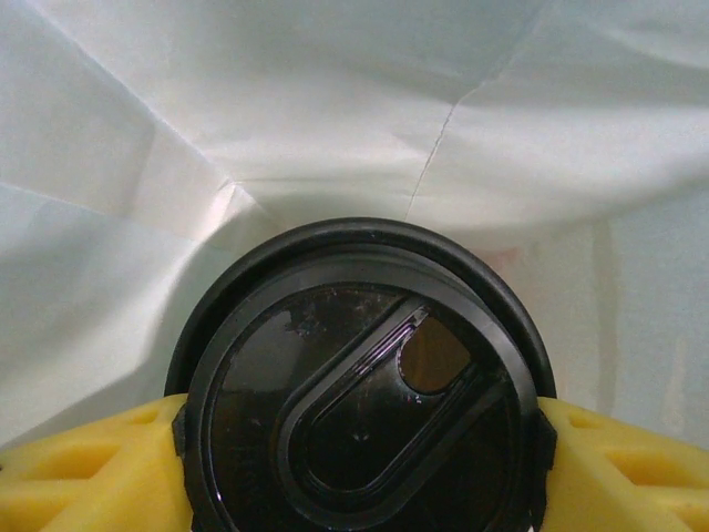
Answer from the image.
Length of the straight line joining the takeout coffee near <355, 333> and the spot at pixel <483, 292>? (Unit: inches) Digits only. 1.2
Where along the depth axis is the takeout coffee near <355, 333>, counting from the camera? (Unit: inches) Digits only. 3.3
Is the spot at pixel <68, 449> at a shallower depth than the spot at pixel <232, 294>? yes
Length of the straight line joining the spot at pixel <232, 294> and the spot at pixel <68, 449>? (Unit: inches) Digits only. 1.5
